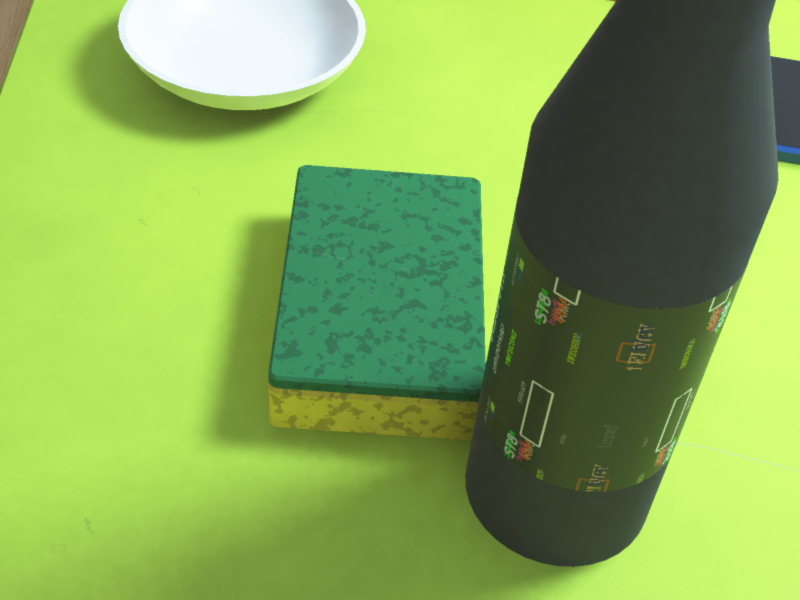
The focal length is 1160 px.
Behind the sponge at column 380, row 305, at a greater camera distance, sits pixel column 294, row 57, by 13.7 centimetres.
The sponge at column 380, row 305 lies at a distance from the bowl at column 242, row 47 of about 19.4 centimetres.
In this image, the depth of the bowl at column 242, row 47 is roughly 53.2 centimetres.
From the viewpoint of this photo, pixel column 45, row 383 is 39.3 centimetres away.
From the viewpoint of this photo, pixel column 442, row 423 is 38.0 centimetres away.
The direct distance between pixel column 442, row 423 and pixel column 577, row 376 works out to 9.2 centimetres.
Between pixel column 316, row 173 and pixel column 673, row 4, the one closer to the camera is pixel column 673, row 4.
